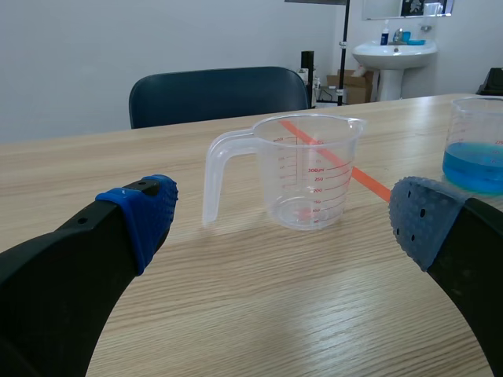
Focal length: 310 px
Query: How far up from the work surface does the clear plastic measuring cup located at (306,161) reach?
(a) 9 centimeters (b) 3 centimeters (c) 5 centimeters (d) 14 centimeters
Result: (a)
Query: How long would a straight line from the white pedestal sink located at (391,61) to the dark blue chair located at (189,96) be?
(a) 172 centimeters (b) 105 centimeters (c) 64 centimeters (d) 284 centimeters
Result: (a)
